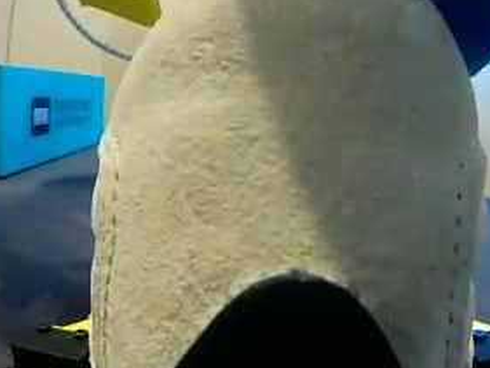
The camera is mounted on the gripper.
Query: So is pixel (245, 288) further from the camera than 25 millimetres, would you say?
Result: Yep.
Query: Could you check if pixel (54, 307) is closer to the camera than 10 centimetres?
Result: Nope.
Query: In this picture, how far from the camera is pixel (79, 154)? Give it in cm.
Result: 59.5 centimetres.
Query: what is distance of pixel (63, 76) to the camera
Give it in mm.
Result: 531 millimetres.
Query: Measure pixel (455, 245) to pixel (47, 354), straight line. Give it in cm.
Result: 9.2 centimetres.
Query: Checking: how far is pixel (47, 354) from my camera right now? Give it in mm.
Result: 74 millimetres.
